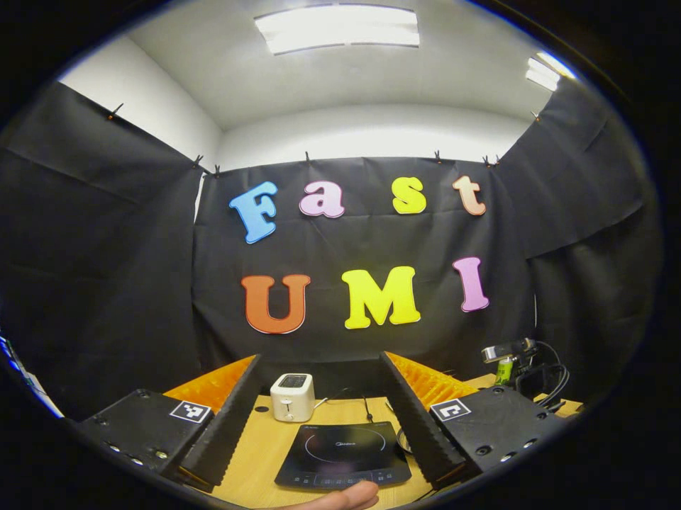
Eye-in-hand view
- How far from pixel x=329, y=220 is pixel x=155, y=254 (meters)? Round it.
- 0.88 meters.
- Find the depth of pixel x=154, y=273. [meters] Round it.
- 0.76 meters.
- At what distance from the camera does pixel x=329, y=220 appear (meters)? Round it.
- 1.15 meters.
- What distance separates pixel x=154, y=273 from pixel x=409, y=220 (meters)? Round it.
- 1.28 meters.
